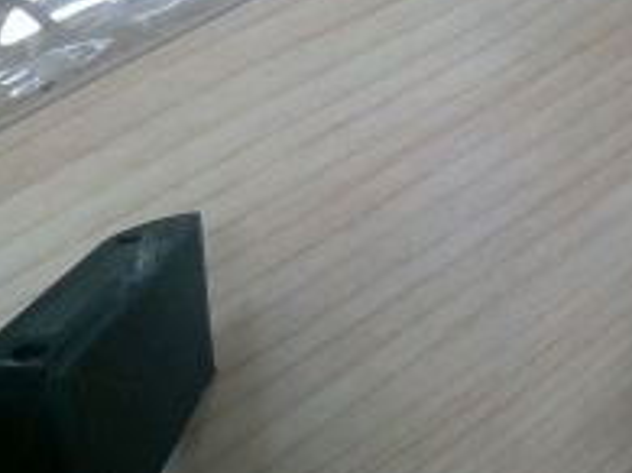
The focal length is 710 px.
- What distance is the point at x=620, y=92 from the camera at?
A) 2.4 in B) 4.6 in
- B
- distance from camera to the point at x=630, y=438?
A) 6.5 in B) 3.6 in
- B
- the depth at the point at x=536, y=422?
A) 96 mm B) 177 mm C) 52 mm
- A
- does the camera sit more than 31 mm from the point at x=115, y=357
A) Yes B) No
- A
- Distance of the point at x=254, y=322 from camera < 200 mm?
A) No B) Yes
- B
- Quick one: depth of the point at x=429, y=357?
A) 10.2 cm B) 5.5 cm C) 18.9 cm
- A
